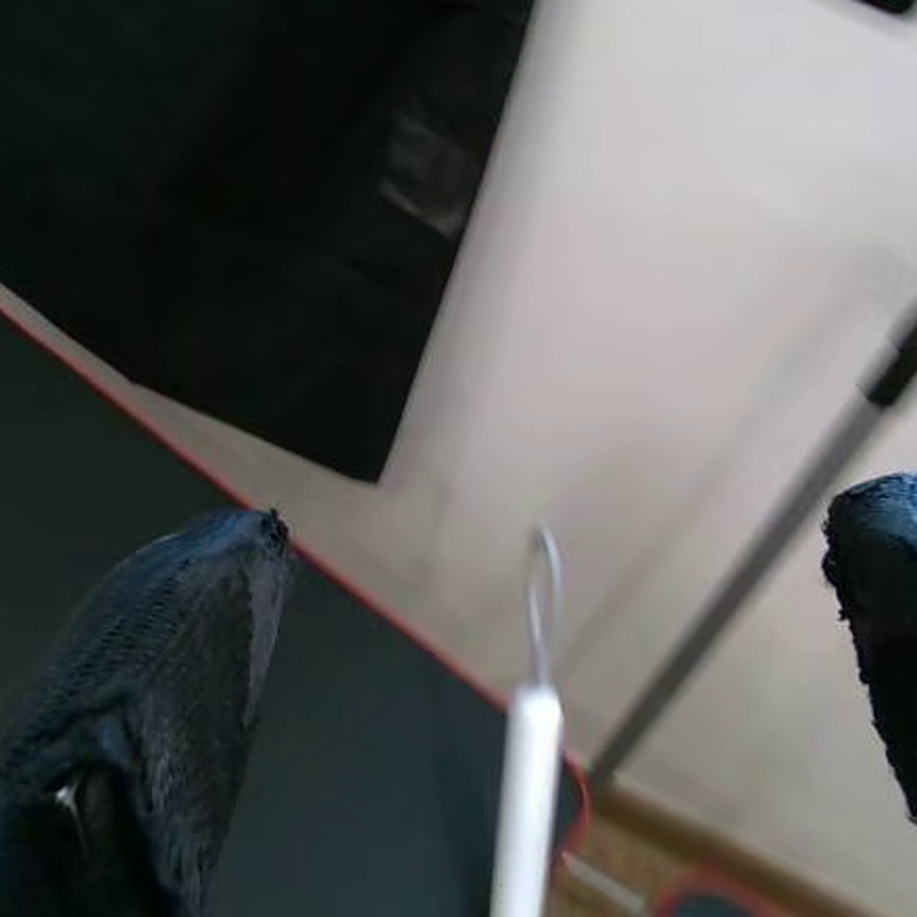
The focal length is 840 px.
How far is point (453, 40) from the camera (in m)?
0.538
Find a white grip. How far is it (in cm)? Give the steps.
Position in the image: (522, 803)
Endpoints: (502, 800), (556, 804)
Apparent size = sqrt((556 - 502)**2 + (804 - 800)**2) = 54 px
Physical size ~ 2.6 cm
Distance from the camera = focal length * physical size / apparent size = 840 * 2.6 / 54 = 40.4 cm
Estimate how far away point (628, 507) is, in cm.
78.2
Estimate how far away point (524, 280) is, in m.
0.668
